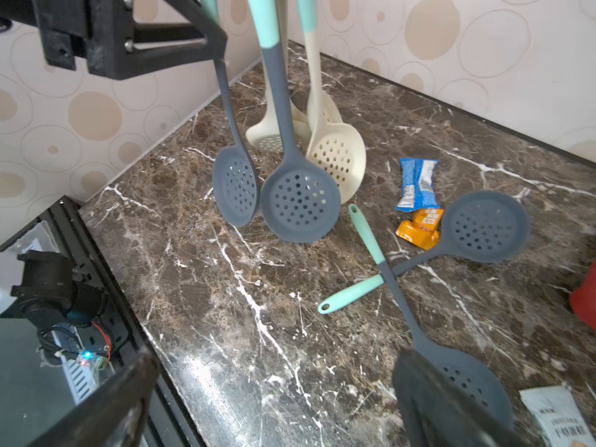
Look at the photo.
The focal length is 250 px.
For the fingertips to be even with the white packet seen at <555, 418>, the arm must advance 4.0 in.
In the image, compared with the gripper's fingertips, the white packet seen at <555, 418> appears lower.
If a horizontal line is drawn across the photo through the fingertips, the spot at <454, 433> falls below it.
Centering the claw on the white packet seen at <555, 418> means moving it 12.4 in to the right and 8.9 in down.
